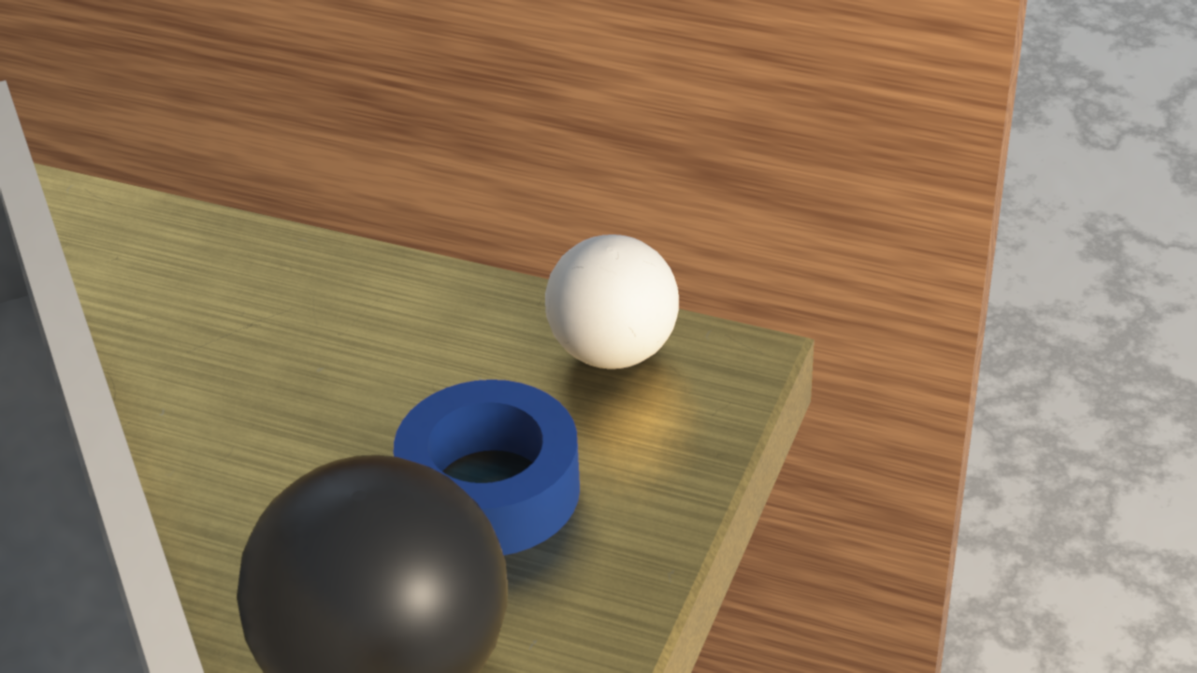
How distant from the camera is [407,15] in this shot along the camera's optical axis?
949mm

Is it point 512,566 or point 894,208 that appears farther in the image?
point 894,208

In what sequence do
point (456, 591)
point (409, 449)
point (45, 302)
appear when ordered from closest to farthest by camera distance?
point (456, 591) < point (45, 302) < point (409, 449)

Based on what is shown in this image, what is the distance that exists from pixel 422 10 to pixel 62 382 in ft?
1.551

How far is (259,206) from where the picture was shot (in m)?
1.069

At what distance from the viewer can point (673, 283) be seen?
0.598 metres

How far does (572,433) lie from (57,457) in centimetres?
15.1

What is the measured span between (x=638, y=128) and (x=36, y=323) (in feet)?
1.238

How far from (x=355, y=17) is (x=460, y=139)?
78 mm

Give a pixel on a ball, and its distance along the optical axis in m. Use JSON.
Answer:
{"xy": [612, 301], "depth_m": 0.585}

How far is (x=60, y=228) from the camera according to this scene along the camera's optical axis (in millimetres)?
671

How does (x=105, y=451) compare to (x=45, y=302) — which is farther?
(x=45, y=302)

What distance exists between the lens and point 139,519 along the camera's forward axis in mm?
467

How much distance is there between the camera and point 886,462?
3.349 ft

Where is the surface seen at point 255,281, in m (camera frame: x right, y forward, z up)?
(-0.109, 0.648, 0.017)

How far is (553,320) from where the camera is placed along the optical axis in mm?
597

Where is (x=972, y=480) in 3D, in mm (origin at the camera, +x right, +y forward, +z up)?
(269, 1461, -104)

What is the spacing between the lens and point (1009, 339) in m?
1.573
